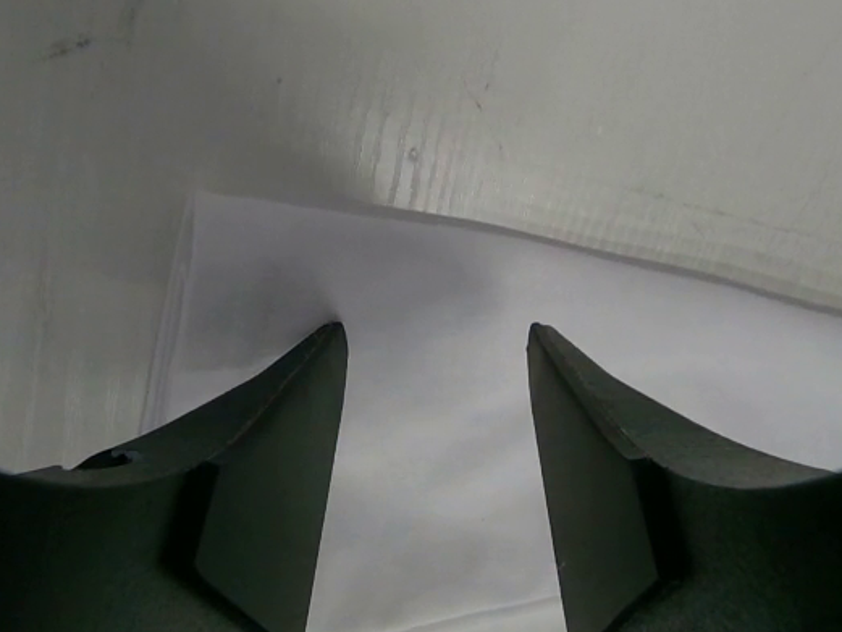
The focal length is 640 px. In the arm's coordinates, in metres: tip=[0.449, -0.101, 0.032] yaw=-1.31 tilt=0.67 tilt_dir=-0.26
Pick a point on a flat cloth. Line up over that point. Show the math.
Flat cloth: pixel (648, 354)
Going straight down, the gripper lands at: (406, 307)
Offset right in the picture ≈ 0.083 m
Offset up in the picture ≈ -0.028 m
Picture right, in the arm's axes = (cos(yaw), sin(yaw)) = (cos(-1.31), sin(-1.31)) = (0.258, -0.966)
Picture up, in the arm's axes = (-sin(yaw), cos(yaw)) = (0.966, 0.258)
Move = offset right × picture right + offset up × picture up = 0.083 × (0.258, -0.966) + (-0.028) × (0.966, 0.258) = (-0.006, -0.087) m
New position = tip + move = (0.449, -0.101) + (-0.006, -0.087) = (0.443, -0.188) m
Distance to move = √((-0.006)² + (-0.087)²) = 0.087 m
Lined up already (within 0.02 m)? 0.087 ≥ 0.02, so no
